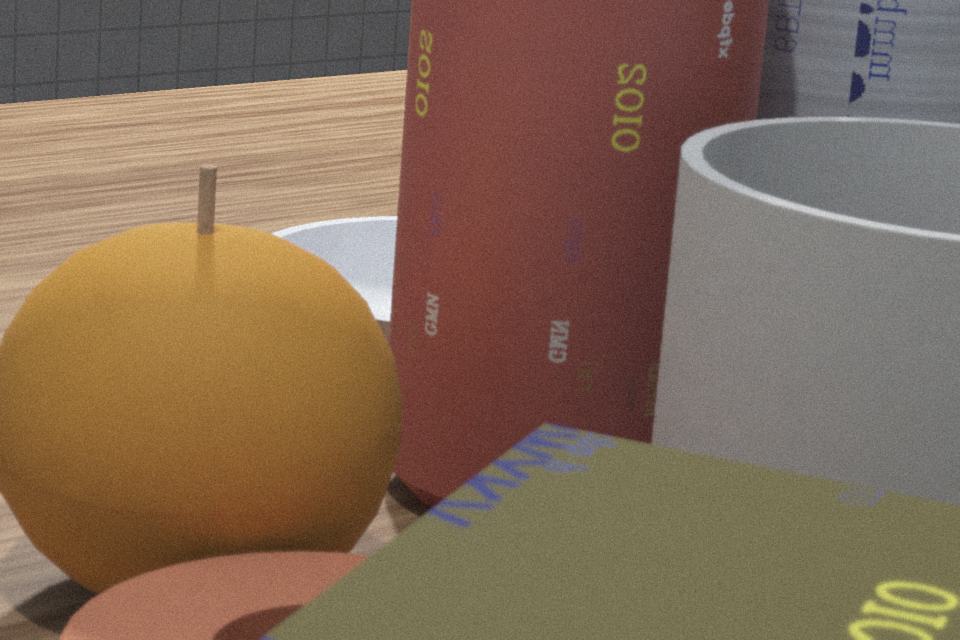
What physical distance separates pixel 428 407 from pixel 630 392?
35 mm

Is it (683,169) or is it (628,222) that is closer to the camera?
(683,169)

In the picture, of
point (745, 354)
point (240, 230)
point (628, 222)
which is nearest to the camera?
point (745, 354)

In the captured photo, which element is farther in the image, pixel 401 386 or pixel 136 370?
pixel 401 386

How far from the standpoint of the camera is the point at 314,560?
1.154 ft

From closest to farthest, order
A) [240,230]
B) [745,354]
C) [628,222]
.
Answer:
[745,354] → [240,230] → [628,222]

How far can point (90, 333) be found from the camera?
1.157ft

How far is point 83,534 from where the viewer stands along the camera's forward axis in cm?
35.5

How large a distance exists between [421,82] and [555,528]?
0.563ft

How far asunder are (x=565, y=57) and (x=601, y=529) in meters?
0.154

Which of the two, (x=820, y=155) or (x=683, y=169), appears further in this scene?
(x=820, y=155)

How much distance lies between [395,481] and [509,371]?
4.5 centimetres

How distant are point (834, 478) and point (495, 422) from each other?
9.3 centimetres

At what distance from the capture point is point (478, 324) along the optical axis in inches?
16.04

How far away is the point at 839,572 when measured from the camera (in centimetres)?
24.5

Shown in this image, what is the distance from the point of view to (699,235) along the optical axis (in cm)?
34.3

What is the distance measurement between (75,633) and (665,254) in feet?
0.420

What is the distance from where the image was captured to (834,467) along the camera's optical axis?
0.329 meters

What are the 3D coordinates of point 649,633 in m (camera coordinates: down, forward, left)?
(0.029, 0.226, -0.016)

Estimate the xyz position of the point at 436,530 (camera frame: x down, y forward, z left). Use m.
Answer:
(0.021, 0.247, 0.004)

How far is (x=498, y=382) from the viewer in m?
0.408

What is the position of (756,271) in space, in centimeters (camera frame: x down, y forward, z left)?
(-0.7, 33.2, -3.7)

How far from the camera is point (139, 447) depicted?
1.140 feet
